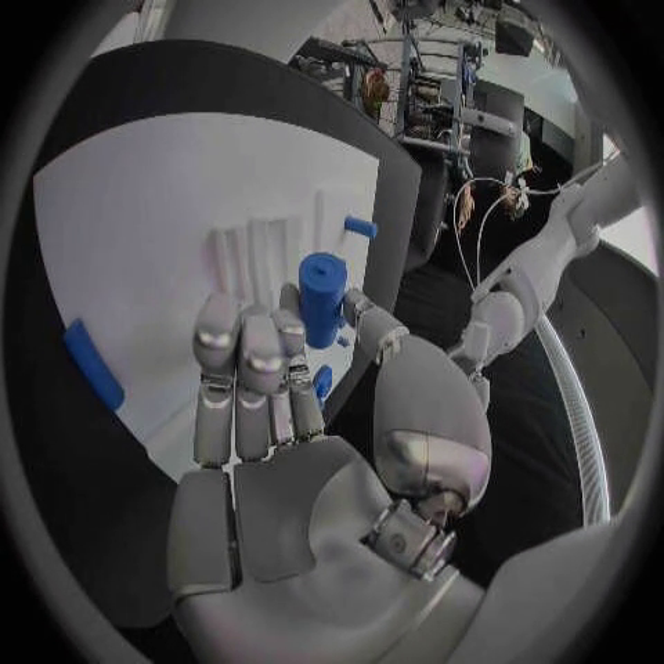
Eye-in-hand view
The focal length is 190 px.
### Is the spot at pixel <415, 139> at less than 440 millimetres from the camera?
No

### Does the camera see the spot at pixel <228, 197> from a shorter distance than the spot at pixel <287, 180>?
Yes

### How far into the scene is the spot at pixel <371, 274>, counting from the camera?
391 millimetres

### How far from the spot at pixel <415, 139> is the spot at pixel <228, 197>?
1234 millimetres

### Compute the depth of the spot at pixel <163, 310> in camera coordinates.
93 millimetres

